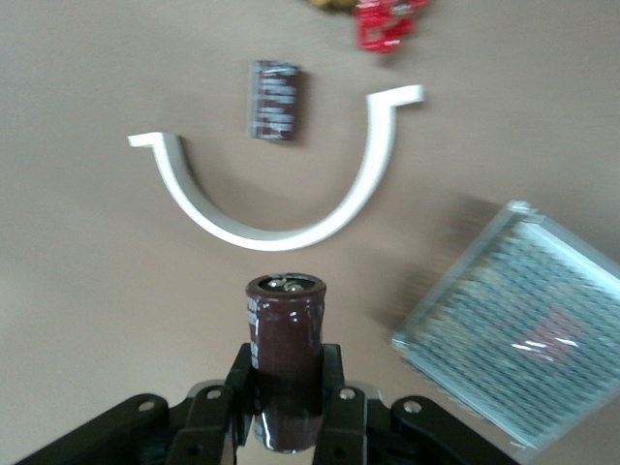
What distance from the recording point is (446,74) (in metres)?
0.223

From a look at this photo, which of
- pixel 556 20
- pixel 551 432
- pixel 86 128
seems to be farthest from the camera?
pixel 86 128

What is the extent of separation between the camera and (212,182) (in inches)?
11.18

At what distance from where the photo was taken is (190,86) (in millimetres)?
268

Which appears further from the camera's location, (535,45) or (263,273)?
(263,273)

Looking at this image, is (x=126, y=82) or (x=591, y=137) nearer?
(x=591, y=137)

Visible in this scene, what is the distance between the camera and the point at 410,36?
22.2 centimetres

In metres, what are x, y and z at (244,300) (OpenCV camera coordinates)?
(-0.055, 0.052, 0.304)

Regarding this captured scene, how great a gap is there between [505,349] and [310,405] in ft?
0.465

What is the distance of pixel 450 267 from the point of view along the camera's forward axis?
0.829 feet

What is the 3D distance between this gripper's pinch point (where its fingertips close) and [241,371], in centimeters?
3.5

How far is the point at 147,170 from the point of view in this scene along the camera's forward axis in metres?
0.296

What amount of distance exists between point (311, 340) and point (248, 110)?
0.182m

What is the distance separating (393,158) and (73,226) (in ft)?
0.929

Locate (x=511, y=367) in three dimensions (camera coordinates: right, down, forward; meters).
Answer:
(0.120, 0.079, 0.224)

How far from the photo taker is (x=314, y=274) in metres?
0.281

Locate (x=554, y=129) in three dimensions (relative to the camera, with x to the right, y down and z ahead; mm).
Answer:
(140, -62, 215)

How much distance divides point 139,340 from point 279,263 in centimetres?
16.8

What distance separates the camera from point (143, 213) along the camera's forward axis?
12.11 inches

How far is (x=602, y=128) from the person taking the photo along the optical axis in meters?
0.209

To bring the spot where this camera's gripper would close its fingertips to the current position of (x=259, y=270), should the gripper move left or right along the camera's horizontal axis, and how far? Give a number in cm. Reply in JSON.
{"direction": "left", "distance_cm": 3.2}

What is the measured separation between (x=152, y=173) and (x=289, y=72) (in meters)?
0.141

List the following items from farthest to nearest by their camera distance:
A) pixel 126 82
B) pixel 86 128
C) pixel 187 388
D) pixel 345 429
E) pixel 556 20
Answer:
pixel 187 388 → pixel 86 128 → pixel 126 82 → pixel 556 20 → pixel 345 429

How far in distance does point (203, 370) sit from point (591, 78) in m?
0.351

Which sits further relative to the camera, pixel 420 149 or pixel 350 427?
pixel 420 149

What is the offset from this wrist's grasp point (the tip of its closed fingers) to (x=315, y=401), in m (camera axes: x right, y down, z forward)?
(0.011, 0.000, -0.022)

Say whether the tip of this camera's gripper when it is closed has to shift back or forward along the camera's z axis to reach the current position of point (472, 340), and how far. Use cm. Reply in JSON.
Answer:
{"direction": "forward", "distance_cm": 6.3}
